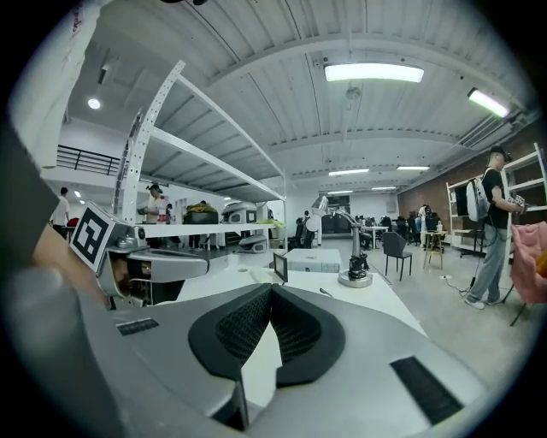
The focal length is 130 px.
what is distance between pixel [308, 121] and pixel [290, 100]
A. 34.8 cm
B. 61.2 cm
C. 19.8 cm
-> B
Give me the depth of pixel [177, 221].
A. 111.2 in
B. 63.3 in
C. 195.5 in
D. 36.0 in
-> D
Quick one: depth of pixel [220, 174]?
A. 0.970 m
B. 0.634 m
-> A
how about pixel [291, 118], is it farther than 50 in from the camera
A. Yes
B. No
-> A
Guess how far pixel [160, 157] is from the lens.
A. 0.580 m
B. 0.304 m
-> A
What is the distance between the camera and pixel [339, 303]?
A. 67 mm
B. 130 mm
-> A
